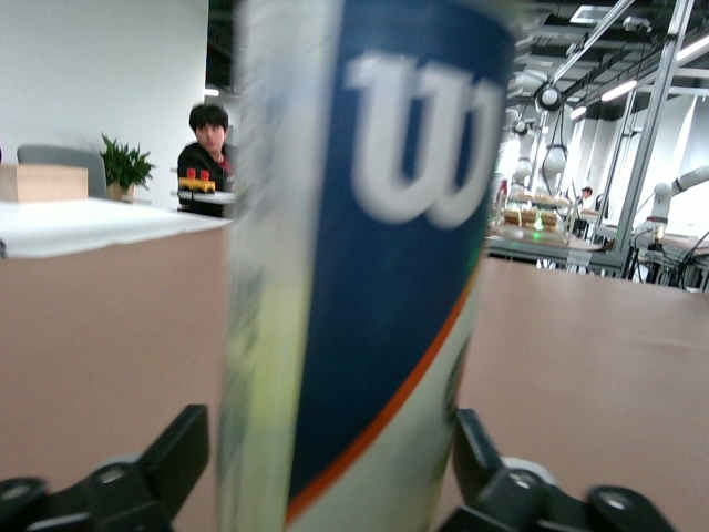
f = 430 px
How much should the end effector move right or left, up or down, and forward or back to get to the tall round can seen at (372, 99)?
A: 1.3 centimeters to the right, then 10.2 centimeters up, then 7.4 centimeters back
B: 1.3 centimeters to the right, then 10.2 centimeters down, then 7.4 centimeters back
Answer: A
